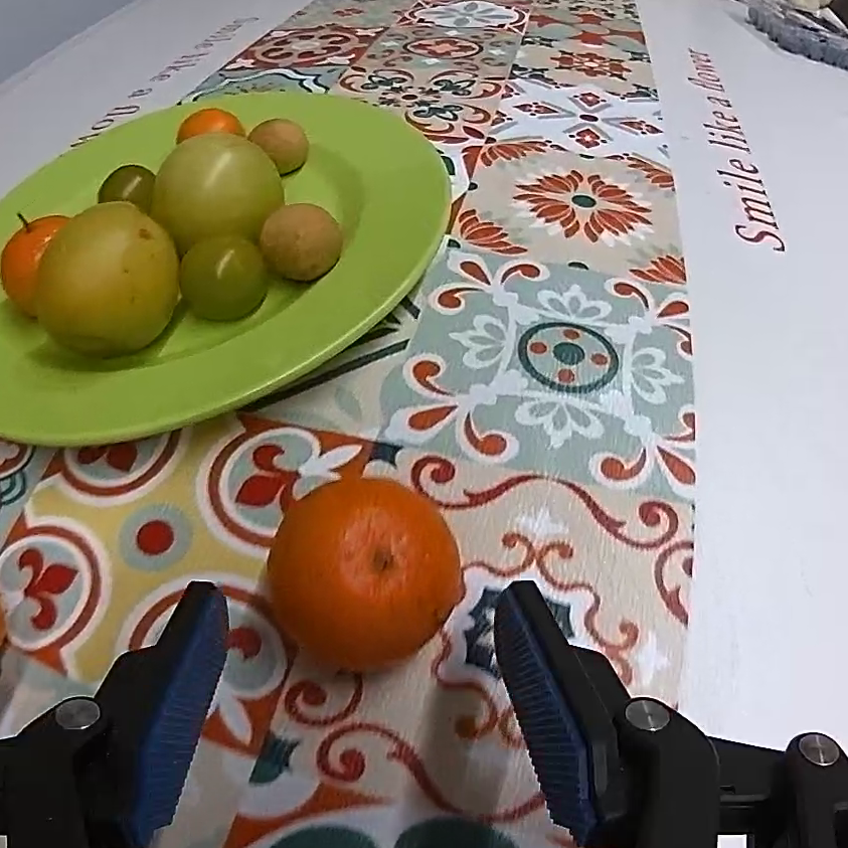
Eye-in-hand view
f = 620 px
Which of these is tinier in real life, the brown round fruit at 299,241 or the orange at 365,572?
The brown round fruit
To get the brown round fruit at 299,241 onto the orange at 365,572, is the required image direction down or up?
Down
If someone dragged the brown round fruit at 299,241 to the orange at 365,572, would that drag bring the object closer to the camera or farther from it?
Closer
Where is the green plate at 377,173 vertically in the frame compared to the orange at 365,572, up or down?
Up
